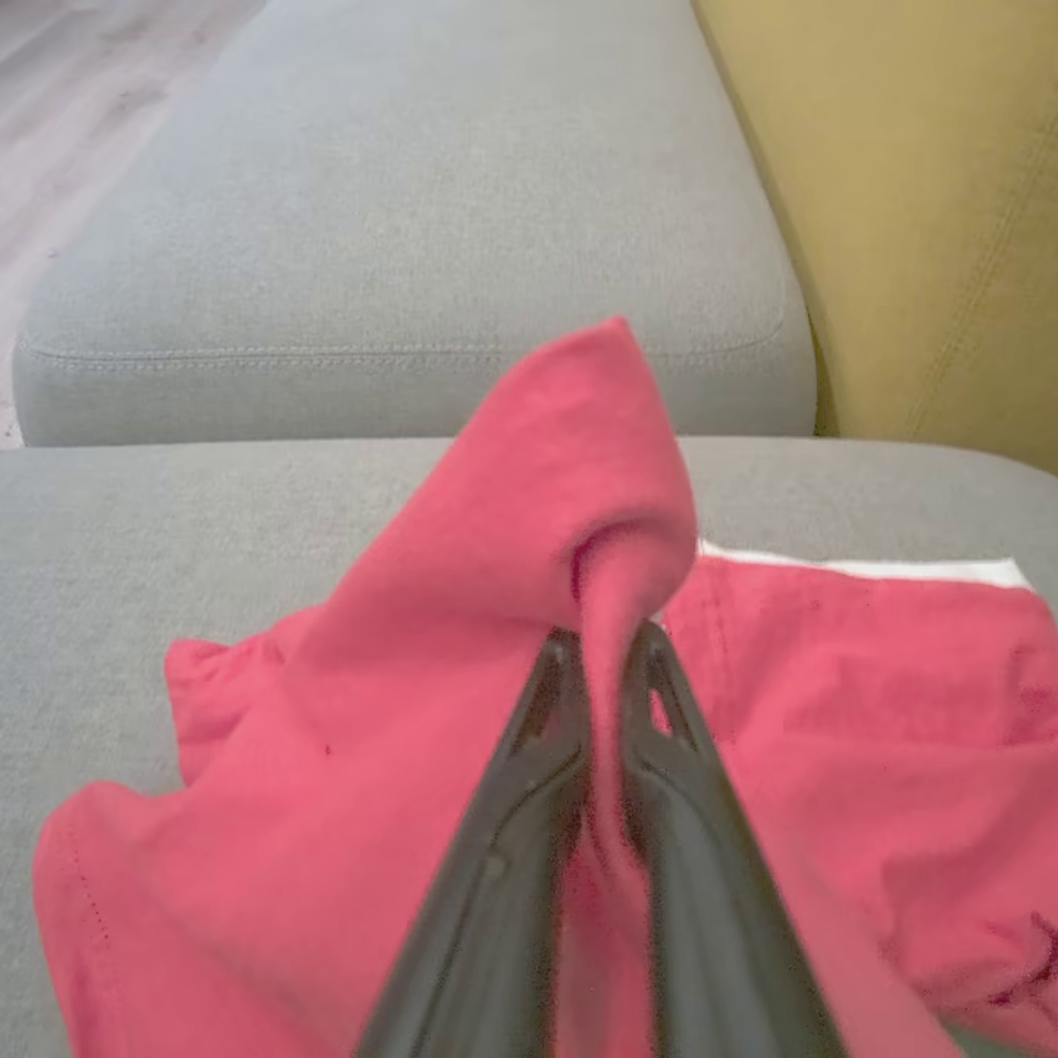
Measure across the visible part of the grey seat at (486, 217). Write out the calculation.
Real size ~ 49.9 cm
Opposite edges: (89, 224), (771, 213)
Apparent size = sqrt((771 - 89)**2 + (224 - 213)**2) = 682 px
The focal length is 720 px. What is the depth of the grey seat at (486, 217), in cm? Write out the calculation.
Depth = focal length * real size / apparent size = 720 * 49.9 / 682 = 52.7 cm
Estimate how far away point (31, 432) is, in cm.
47.1
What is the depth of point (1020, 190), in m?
0.357
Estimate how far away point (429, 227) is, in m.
0.487
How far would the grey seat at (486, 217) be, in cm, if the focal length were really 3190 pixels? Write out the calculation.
Depth = focal length * real size / apparent size = 3190 * 49.9 / 682 = 233.4 cm
